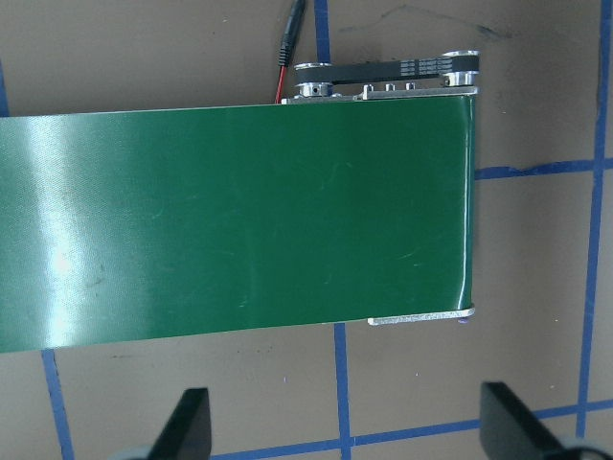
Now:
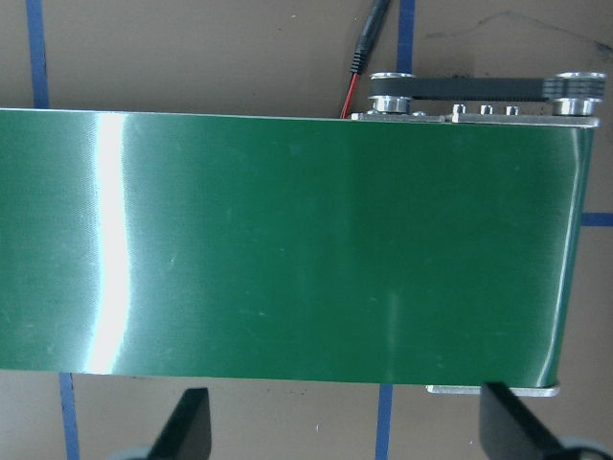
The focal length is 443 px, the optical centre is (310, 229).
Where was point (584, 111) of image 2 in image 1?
[466, 82]
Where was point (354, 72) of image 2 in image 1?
[282, 65]
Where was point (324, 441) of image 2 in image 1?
[292, 390]
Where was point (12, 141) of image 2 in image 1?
out of view
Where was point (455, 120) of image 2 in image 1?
[365, 97]
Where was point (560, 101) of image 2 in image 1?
[447, 75]
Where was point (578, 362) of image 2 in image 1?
[496, 294]
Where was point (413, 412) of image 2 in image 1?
[365, 354]
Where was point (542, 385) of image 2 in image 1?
[461, 308]
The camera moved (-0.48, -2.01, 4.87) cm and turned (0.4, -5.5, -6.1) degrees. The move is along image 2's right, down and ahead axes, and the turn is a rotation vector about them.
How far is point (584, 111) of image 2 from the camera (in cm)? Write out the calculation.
Same point in image 1: (466, 82)
Lens distortion: small
Corrected for the turn = (466, 82) rotated by (-0.4, 5.5, 6.1) degrees = (531, 100)
Disparity in x = 531 - 584 = -53 px
Pixels from centre = 531 - 310 = 221 px
Depth = (focal length · move right - pixels from centre · move ahead) / disparity = (443 · (-0.48) - 221 · 4.87) / (-53) = (-212.64 - 1076.27) / (-53) = -1288.91 / (-53) = 24.3 cm
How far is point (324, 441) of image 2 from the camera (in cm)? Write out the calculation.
Same point in image 1: (292, 390)
Lens distortion: small
Corrected for the turn = (292, 390) rotated by (-0.4, 5.5, 6.1) degrees = (317, 393)
Disparity in y = 393 - 441 = -48 px
Pixels from centre = 393 - 229 = 164 px
Depth = (focal length · move down - pixels from centre · move ahead) / disparity = (443 · (-2.01) - 164 · 4.87) / (-48) = (-890.43 - 798.68) / (-48) = -1689.11 / (-48) = 35.2 cm
